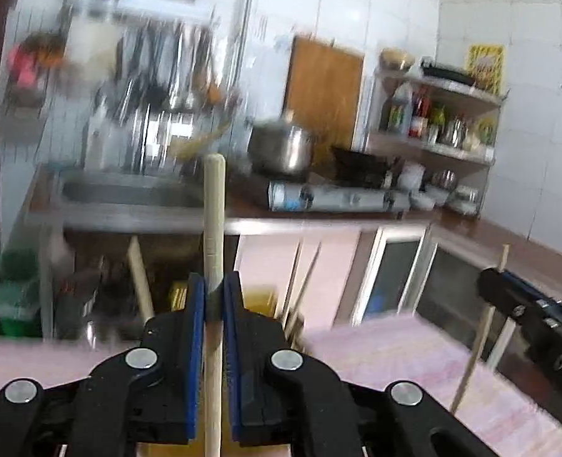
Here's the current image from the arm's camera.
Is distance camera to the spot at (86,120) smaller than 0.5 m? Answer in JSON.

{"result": false}

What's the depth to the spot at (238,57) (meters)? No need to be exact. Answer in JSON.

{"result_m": 1.5}

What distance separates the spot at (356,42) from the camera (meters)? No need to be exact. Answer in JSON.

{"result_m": 1.8}

